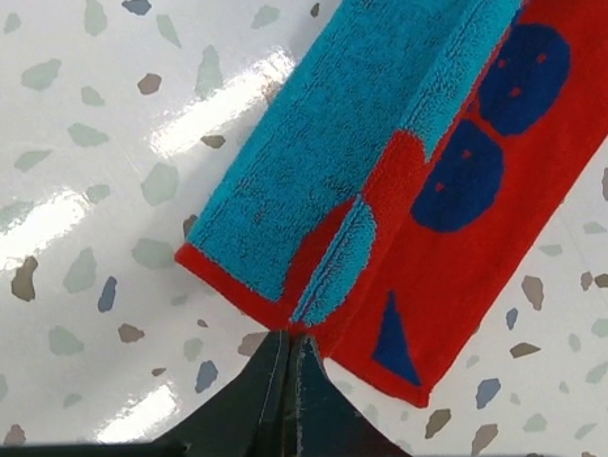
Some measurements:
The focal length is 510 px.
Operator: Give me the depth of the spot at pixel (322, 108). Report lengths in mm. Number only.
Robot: 224
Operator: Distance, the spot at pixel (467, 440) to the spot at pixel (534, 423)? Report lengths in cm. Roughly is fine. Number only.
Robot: 4
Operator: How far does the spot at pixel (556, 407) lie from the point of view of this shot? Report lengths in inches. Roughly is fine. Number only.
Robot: 11
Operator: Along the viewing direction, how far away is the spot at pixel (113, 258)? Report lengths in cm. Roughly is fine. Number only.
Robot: 23
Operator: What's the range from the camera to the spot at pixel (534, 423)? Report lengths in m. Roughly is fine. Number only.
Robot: 0.28
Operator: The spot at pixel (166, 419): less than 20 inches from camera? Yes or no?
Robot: yes
